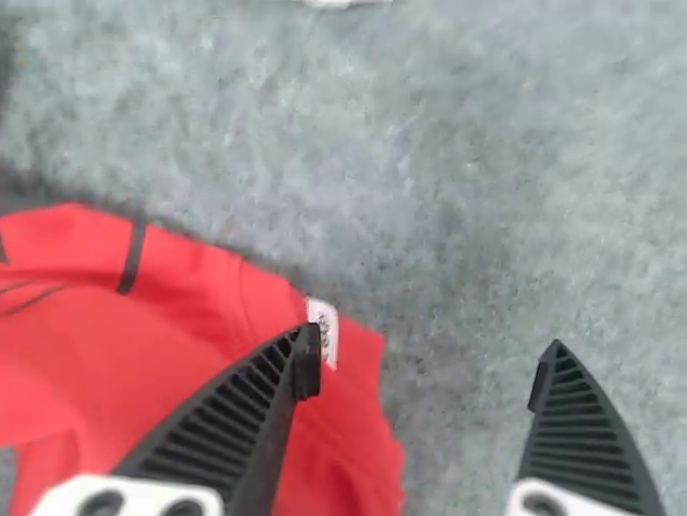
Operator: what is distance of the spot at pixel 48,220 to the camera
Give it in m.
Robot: 0.15 meters
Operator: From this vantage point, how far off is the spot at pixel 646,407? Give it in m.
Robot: 0.22 meters
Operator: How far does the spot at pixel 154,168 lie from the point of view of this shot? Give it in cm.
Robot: 17 centimeters
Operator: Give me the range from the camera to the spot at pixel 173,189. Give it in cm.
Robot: 17 centimeters
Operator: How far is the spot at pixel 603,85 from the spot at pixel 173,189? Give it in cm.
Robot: 20 centimeters
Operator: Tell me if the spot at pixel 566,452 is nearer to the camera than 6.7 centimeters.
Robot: no
